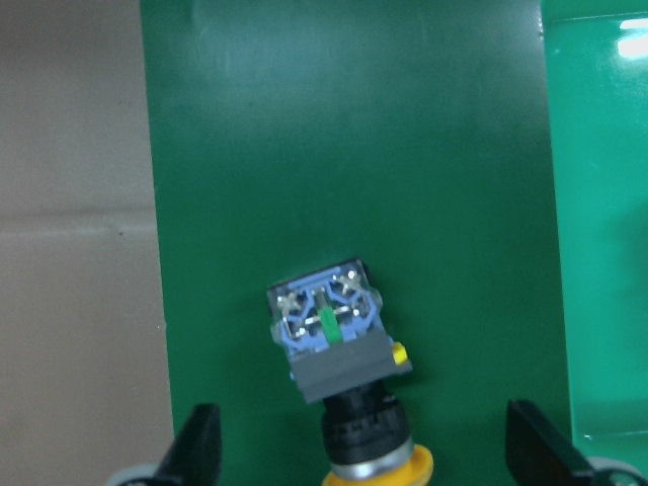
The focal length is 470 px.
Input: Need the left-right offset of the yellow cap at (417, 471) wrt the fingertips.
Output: Right by 1.7 cm.
